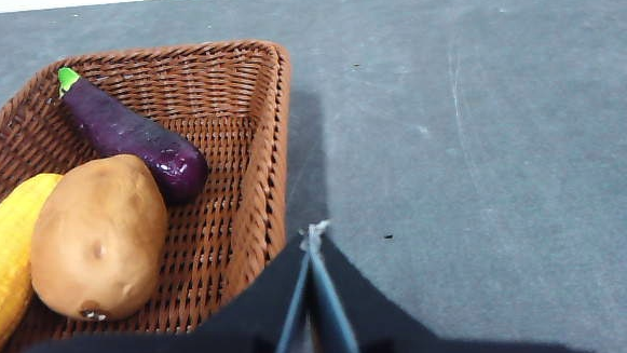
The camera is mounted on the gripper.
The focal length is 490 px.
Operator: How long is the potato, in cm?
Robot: 8.2
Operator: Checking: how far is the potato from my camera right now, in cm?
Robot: 21.9
